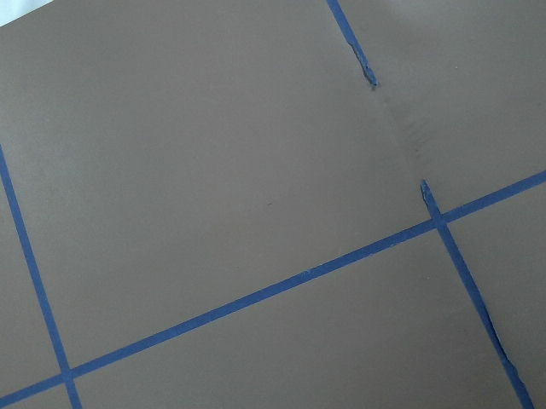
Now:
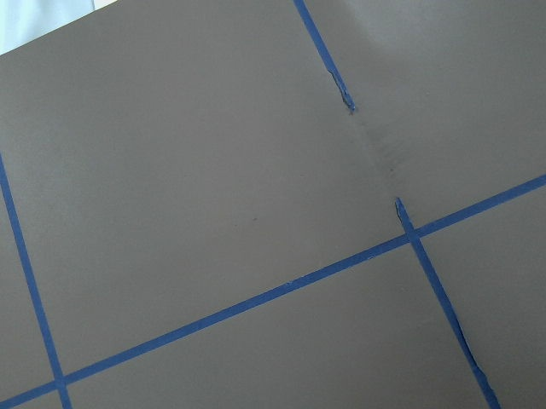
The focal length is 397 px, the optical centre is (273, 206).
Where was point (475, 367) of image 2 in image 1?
[505, 360]
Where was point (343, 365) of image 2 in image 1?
[364, 357]
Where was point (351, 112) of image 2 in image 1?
[372, 88]
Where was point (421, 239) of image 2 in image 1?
[448, 224]
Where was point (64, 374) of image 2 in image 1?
[71, 367]
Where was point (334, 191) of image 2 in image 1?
[355, 173]
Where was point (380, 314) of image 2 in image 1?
[404, 305]
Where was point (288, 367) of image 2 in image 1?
[307, 360]
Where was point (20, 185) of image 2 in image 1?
[19, 169]
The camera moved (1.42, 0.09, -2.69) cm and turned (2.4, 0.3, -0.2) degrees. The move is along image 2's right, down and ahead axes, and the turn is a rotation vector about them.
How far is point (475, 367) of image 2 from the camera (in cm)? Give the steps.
In image 1: (505, 360)
Lens distortion: small
Without the rotation = (505, 360) rotated by (-2.4, -0.3, 0.2) degrees = (506, 380)
Disparity in x = 506 - 475 = 31 px
Pixels from centre = 506 - 273 = 233 px
Depth = (focal length * move right - pixels from centre * move ahead) / disparity = (397 * 1.42 - 233 * (-2.69)) / 31 = (563.74 - (-626.77)) / 31 = 1190.51 / 31 = 38.4 cm
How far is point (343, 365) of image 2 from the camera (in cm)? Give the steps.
In image 1: (364, 357)
Lens distortion: small
Without the rotation = (364, 357) rotated by (-2.4, -0.3, 0.2) degrees = (363, 376)
Disparity in x = 363 - 343 = 20 px
Pixels from centre = 363 - 273 = 90 px
Depth = (focal length * move right - pixels from centre * move ahead) / disparity = (397 * 1.42 - 90 * (-2.69)) / 20 = (563.74 - (-242.1)) / 20 = 805.84 / 20 = 40.3 cm
